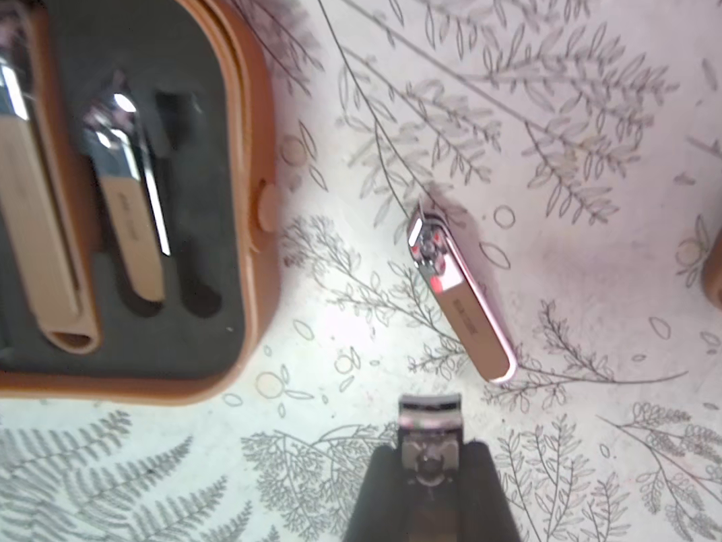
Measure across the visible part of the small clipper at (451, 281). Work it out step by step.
Physical span ≈ 5.9 cm
Edge pixels: (414, 212), (505, 381)
Span in pixels = √((505 − 414)² + (381 − 212)²) = 192 px
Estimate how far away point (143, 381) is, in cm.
13.3
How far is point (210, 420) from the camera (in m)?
0.153
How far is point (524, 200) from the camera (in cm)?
13.1
